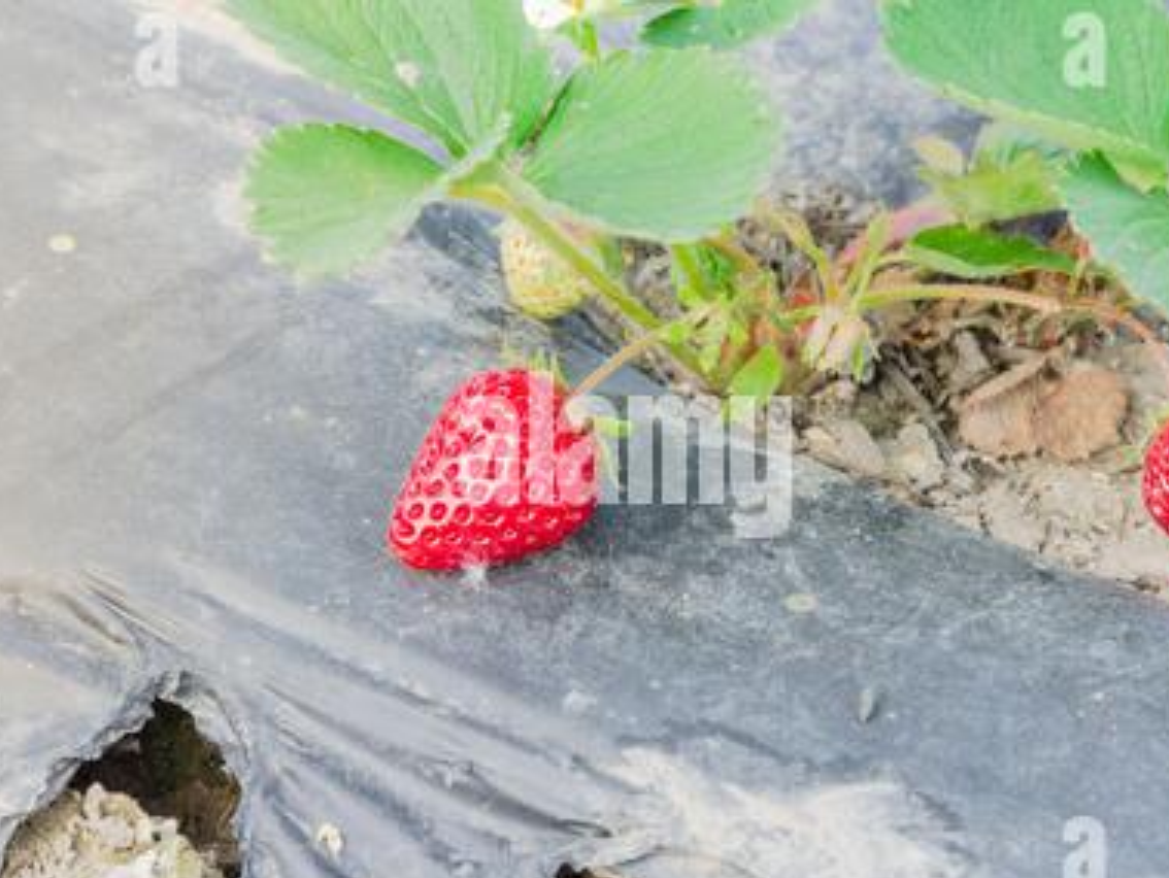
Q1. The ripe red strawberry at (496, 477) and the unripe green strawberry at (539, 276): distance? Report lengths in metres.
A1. 0.081 metres

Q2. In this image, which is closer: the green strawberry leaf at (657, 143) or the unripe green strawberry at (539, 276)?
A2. the green strawberry leaf

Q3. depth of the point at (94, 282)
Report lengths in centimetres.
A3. 64.8 centimetres

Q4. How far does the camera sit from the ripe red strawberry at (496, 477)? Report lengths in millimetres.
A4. 585 millimetres

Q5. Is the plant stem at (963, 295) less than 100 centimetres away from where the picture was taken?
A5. yep

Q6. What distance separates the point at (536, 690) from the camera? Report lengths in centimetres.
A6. 58.2 centimetres

